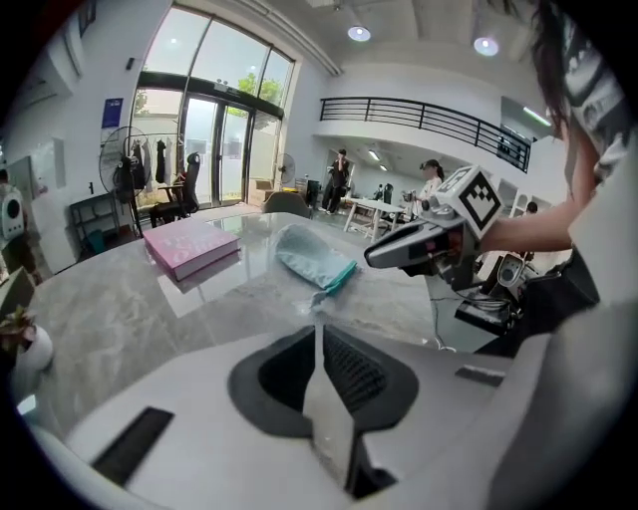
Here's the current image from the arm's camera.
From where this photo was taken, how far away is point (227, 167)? The camera is 9 ft from point (227, 167).
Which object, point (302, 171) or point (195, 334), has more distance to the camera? Point (302, 171) is deeper.
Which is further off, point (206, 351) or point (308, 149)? Point (308, 149) is more distant.
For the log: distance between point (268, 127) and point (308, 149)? Around 5 ft, point to point.
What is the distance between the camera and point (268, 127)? 10 ft or so.
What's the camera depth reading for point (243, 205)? The depth is 11 ft.
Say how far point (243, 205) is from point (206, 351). About 13 ft apart.
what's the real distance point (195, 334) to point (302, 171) Approximately 16 ft.
